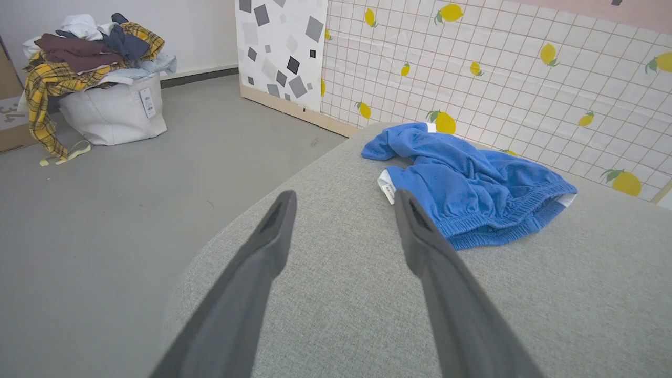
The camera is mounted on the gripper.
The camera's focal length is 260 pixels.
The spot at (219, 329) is 14.8 centimeters above the table.
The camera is 21.0 centimeters above the table.
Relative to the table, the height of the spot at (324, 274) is 0.0 centimeters.
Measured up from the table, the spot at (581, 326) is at 0.0 centimeters.
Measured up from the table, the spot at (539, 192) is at 4.4 centimeters.
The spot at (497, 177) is 3.7 centimeters above the table.
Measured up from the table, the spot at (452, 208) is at 3.7 centimeters.
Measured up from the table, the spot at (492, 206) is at 3.5 centimeters.
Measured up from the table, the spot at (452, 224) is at 3.5 centimeters.
